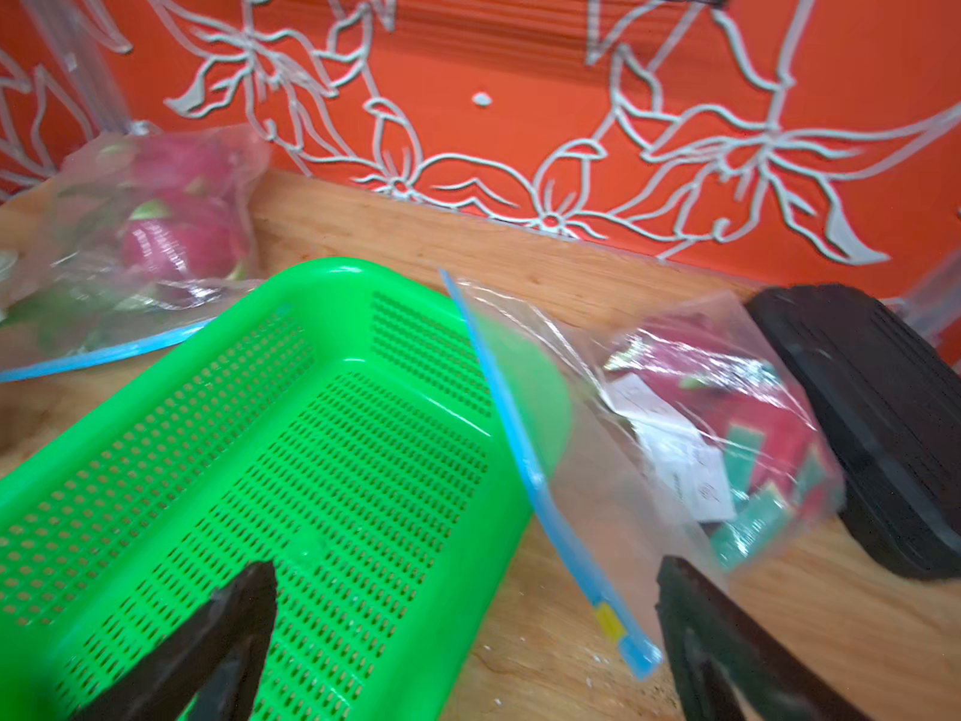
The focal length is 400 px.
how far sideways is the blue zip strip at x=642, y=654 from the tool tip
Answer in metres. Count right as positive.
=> 0.077
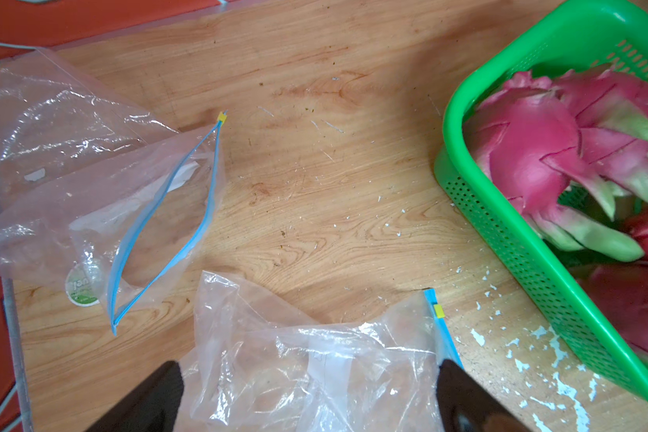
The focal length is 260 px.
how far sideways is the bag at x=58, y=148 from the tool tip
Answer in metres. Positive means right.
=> -0.298
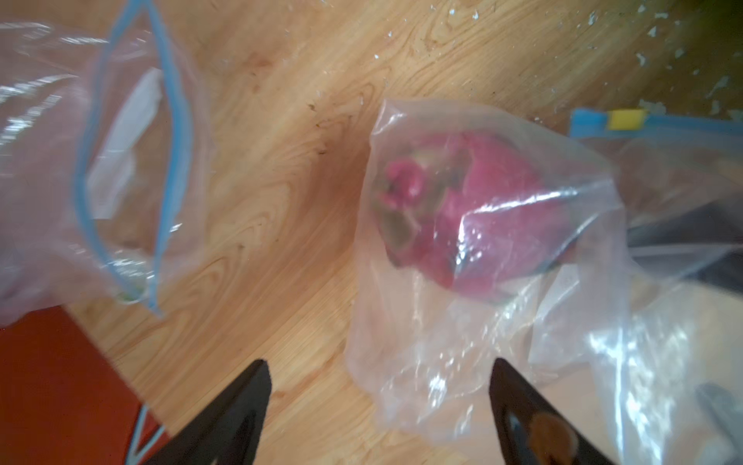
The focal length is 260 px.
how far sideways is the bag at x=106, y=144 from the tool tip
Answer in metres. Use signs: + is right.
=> -0.241
